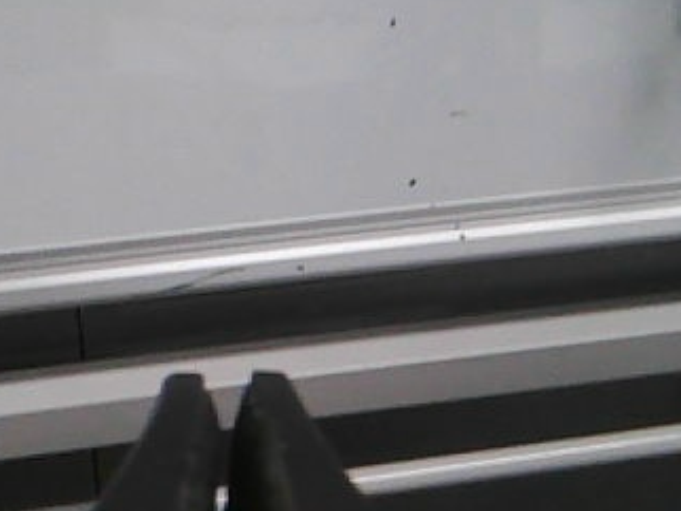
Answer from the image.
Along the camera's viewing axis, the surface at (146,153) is 27.8 centimeters out.
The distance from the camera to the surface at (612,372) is 36.2 centimeters.
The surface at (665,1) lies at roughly 29.3 centimeters from the camera.
